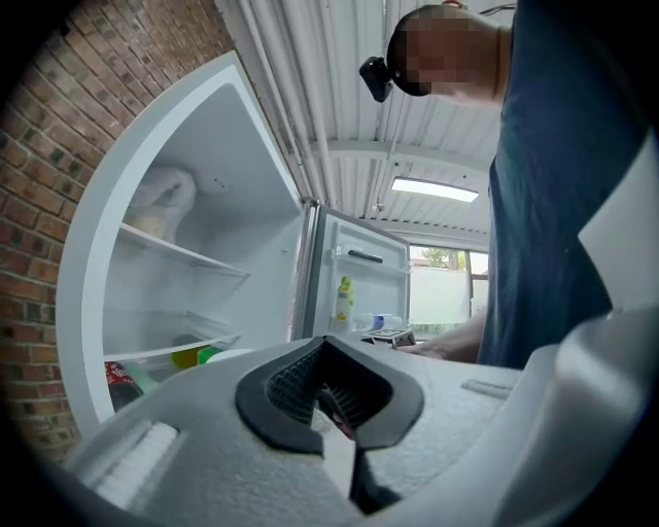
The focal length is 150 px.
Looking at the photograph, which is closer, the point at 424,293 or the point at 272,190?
the point at 272,190

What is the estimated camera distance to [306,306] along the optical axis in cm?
44.1

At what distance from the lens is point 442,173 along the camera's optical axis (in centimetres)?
171.3

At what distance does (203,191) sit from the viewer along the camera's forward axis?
1.169 ft

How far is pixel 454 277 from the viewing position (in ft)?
9.505

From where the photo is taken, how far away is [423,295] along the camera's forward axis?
2.962 m

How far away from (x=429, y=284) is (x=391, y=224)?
153.4cm

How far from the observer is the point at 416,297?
2.982m

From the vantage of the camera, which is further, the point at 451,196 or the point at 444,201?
the point at 444,201

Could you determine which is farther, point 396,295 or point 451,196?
point 451,196

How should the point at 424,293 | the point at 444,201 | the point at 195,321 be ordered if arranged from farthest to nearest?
the point at 424,293
the point at 444,201
the point at 195,321

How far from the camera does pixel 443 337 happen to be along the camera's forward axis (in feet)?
0.623

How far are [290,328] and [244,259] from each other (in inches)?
10.97

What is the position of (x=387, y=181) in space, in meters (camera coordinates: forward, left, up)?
(2.109, -0.890, 1.214)

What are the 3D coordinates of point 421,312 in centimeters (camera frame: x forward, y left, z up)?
(290.9, -196.1, -106.7)

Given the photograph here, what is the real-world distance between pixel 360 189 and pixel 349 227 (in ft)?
7.274

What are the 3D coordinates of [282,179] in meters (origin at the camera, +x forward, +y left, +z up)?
(0.354, 0.115, 0.206)

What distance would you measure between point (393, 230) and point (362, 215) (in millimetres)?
725

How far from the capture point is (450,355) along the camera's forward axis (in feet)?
0.514

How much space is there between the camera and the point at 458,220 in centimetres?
266.0

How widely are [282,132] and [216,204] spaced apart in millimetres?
1381

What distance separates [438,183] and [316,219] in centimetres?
179.8

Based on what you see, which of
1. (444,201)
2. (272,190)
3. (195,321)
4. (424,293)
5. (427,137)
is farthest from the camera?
(424,293)
